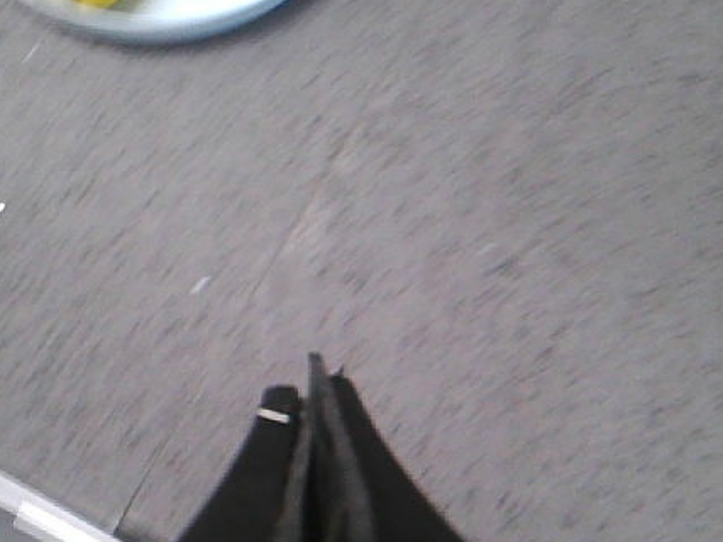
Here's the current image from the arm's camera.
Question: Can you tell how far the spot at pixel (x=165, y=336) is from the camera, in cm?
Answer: ~30.4 cm

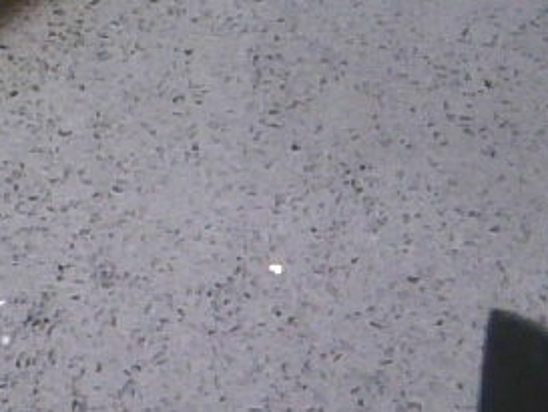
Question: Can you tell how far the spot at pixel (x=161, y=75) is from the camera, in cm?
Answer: ~30.8 cm

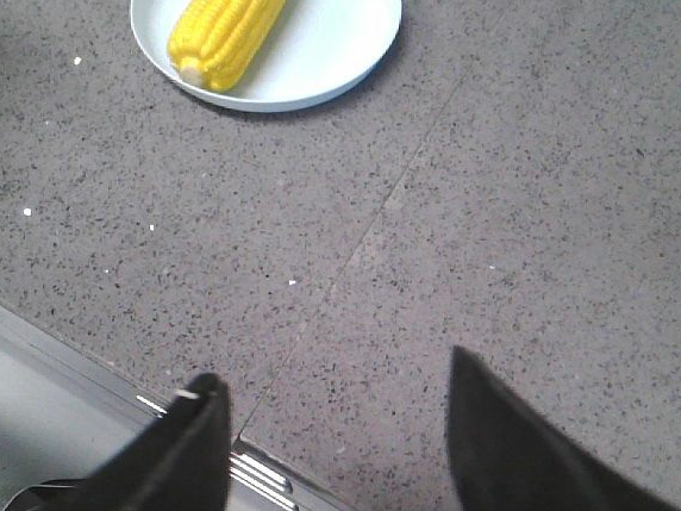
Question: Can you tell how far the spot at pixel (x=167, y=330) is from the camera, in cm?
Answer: ~30.6 cm

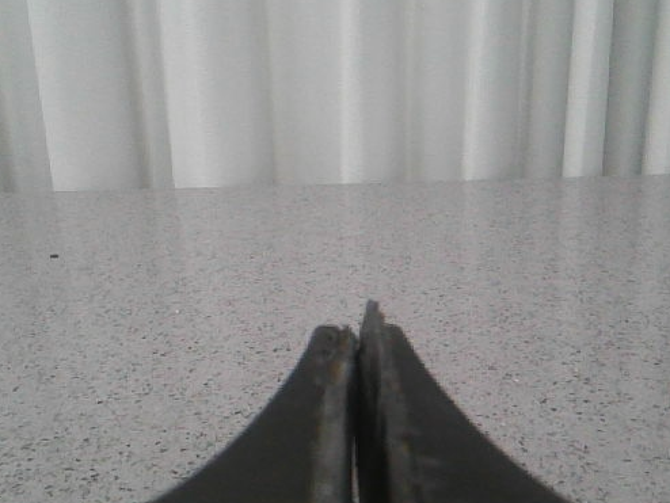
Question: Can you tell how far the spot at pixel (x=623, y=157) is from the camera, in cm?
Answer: ~72.0 cm

